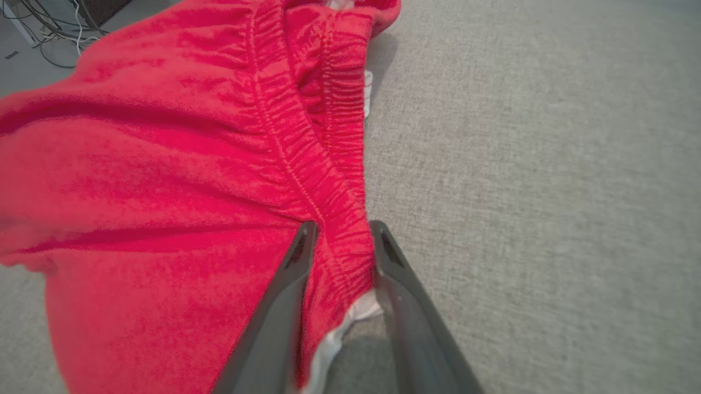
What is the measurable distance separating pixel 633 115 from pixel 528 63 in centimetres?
4.9

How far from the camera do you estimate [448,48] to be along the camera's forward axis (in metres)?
0.14

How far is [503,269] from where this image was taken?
0.08m

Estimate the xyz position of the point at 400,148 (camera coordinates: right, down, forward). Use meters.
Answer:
(0.020, -0.025, 0.107)

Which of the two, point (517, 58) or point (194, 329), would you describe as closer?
point (194, 329)

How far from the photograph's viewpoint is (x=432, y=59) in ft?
0.44

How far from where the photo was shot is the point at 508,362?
0.07 meters

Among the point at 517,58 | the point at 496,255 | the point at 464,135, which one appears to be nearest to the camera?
the point at 496,255

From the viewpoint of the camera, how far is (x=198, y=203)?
0.331 feet

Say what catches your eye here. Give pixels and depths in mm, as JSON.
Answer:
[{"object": "crumpled red fabric garment", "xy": [164, 163], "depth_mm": 103}]

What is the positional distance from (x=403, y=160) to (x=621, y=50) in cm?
13.3

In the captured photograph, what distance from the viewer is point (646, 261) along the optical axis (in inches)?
3.00

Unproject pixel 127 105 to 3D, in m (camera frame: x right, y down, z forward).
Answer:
(-0.095, -0.045, 0.110)

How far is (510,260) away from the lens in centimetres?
8.1

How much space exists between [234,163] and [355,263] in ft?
0.20

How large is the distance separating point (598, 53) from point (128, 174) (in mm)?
220

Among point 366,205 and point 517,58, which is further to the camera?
point 517,58

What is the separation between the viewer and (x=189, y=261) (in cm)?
9.3
